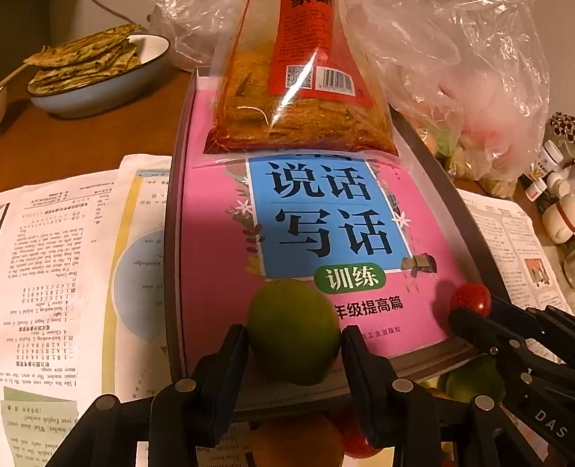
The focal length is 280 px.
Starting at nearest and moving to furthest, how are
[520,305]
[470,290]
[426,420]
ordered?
1. [426,420]
2. [470,290]
3. [520,305]

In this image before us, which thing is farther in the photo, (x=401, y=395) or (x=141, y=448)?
(x=141, y=448)

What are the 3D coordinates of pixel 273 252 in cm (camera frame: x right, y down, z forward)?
(-0.9, 1.1, 16.8)

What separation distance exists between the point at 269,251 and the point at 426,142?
21.7cm

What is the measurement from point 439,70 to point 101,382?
1.190 feet

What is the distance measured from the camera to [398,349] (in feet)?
0.48

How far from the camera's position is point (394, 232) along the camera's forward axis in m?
0.20

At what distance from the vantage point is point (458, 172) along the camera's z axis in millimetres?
295

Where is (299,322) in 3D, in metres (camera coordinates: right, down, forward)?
(0.004, 0.032, 0.097)

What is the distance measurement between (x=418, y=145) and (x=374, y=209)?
0.11 meters

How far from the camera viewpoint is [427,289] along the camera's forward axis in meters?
0.18

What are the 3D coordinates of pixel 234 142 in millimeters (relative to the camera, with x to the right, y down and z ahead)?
(-42, -71, 207)

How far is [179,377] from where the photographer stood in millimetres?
95

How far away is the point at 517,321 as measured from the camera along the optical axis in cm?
12.8

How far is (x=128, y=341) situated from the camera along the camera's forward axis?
125 mm

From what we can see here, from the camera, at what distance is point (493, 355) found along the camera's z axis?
11.0 cm

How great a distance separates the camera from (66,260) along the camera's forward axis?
14.0 cm

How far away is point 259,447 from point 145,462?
64 millimetres

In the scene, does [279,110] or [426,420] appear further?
[279,110]

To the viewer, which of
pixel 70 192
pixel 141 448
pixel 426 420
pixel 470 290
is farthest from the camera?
pixel 70 192

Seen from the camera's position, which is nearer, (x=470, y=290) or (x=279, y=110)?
(x=470, y=290)

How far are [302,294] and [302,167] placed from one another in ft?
0.46

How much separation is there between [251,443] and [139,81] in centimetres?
32.1
